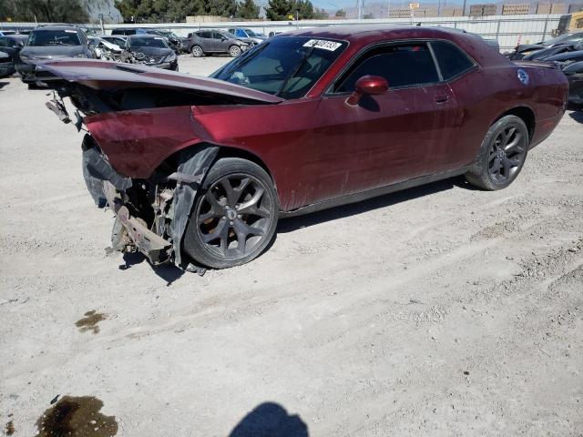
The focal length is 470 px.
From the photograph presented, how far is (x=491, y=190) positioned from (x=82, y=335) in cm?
436

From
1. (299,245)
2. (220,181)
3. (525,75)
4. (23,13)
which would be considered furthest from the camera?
(23,13)

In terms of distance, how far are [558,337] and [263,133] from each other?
91.8 inches

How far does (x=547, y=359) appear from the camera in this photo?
8.75 feet

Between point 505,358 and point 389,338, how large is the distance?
2.15ft

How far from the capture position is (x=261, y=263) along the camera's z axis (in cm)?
370

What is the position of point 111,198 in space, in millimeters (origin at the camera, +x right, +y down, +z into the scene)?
(-1353, -147, 3500)

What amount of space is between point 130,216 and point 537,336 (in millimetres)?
2815

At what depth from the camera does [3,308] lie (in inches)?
125

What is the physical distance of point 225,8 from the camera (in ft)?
209

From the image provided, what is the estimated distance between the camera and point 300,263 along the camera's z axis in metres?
3.71

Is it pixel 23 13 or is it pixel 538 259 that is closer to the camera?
pixel 538 259

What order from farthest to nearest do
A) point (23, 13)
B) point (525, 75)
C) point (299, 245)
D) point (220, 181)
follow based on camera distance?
point (23, 13) > point (525, 75) > point (299, 245) > point (220, 181)

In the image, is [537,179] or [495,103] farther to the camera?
[537,179]

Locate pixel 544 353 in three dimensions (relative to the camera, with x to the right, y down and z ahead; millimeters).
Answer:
(1469, 786, 2705)

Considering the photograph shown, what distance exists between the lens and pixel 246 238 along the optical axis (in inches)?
143

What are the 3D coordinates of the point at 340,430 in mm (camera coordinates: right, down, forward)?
(233, 1014, 2229)

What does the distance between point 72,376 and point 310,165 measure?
2151mm

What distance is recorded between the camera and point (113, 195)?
11.4 ft

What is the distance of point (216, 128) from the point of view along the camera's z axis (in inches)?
125

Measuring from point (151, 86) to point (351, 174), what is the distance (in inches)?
68.6

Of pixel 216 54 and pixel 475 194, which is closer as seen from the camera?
pixel 475 194

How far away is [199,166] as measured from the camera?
311cm
